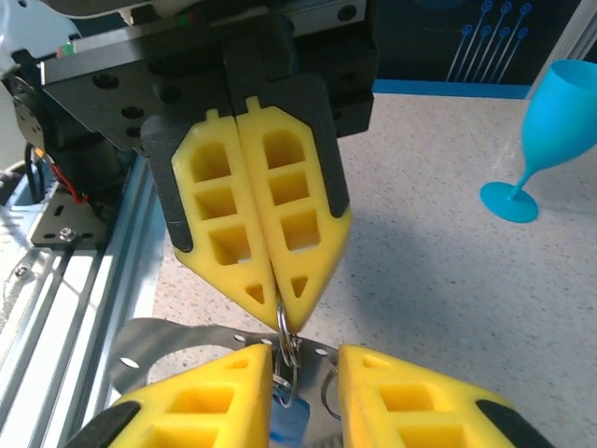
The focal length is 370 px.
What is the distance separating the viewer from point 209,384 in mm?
72

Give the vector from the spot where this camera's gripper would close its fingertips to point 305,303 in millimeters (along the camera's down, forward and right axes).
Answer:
(-13, 10, 0)

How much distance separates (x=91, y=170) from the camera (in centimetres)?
37.4

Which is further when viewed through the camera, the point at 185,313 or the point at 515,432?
the point at 185,313

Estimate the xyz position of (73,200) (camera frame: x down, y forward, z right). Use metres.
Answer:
(-0.030, 0.389, -0.244)

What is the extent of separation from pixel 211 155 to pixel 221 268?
1.26 inches

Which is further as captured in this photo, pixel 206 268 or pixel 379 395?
pixel 206 268

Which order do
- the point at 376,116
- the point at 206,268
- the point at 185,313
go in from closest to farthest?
1. the point at 206,268
2. the point at 185,313
3. the point at 376,116

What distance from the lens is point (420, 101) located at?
635 mm

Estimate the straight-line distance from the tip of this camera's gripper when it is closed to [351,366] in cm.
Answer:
1.9

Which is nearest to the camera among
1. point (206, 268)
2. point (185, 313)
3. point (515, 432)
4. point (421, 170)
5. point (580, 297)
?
point (515, 432)

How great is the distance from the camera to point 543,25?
65.7 cm

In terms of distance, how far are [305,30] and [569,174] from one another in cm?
57.0

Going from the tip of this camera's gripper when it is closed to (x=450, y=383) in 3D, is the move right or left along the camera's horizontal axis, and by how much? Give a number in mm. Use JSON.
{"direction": "right", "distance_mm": 28}

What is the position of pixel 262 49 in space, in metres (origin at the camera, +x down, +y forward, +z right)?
(-0.051, 0.103, -0.011)

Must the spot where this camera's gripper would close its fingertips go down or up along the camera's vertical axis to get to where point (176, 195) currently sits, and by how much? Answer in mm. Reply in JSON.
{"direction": "up", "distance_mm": 44}

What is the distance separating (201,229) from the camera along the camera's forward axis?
10.1 cm

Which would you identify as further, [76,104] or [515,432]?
[76,104]

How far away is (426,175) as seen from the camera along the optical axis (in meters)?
0.49

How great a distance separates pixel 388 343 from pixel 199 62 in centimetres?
28.7

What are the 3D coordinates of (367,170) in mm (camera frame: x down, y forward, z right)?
(-77, 490, 90)

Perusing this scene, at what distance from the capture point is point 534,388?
12.14 inches

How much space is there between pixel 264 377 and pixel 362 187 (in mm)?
403

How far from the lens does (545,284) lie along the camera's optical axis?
0.39 metres

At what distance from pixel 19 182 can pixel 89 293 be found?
0.636 ft

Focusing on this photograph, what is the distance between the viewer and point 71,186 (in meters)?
0.36

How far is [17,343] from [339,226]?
320mm
